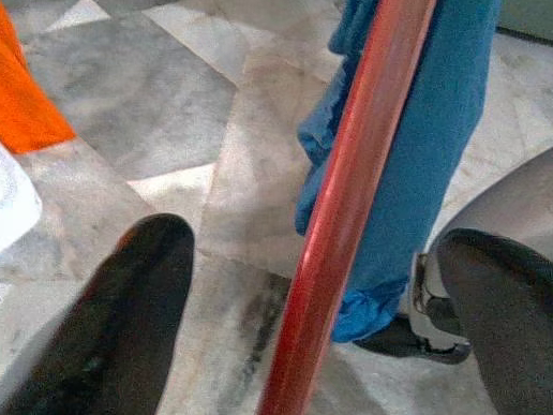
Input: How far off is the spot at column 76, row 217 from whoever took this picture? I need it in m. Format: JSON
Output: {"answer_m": 0.806}
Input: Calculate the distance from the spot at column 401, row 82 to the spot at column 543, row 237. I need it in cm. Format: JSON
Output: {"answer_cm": 20.1}
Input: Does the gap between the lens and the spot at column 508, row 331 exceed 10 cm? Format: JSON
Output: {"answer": false}
